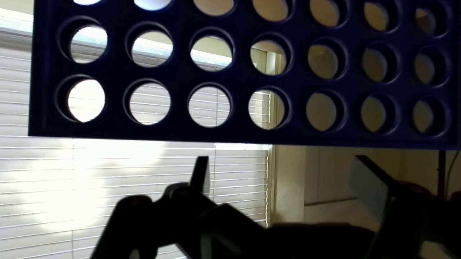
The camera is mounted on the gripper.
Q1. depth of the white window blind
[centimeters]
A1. 53.3 centimeters.

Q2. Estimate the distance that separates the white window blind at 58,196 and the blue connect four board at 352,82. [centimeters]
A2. Straight line: 58.6 centimeters.

